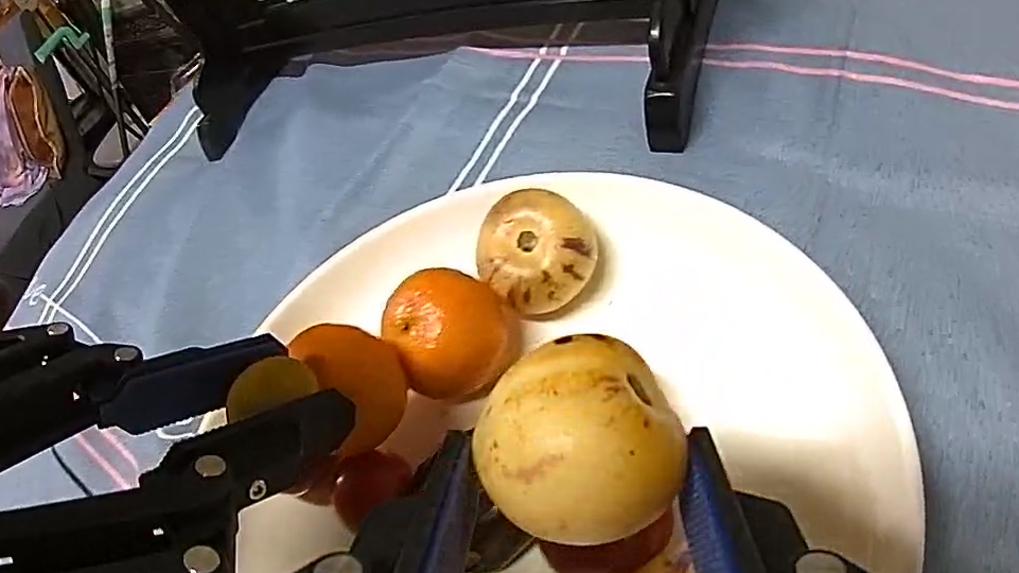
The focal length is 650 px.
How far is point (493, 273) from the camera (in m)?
0.231
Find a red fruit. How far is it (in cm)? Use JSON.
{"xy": [369, 478], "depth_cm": 19.7}
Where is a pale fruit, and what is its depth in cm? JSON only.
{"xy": [576, 439], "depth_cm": 9.9}
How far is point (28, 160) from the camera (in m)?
1.420
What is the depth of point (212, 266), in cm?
33.3
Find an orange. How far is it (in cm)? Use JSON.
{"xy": [352, 362], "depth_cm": 19.1}
